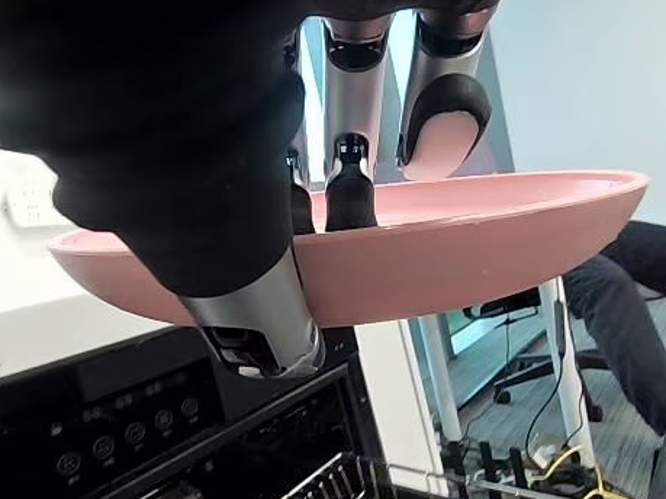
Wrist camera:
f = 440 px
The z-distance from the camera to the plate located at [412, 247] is 8.6 centimeters.
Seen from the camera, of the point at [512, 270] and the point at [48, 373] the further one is the point at [48, 373].
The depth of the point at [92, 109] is 4.6 centimeters.
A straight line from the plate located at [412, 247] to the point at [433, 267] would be 0.7 centimeters long.
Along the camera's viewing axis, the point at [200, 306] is 7.5 centimeters out.
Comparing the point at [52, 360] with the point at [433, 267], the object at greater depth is the point at [52, 360].
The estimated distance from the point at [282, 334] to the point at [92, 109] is 5.3 centimeters.
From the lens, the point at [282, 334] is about 8.6 centimeters away.
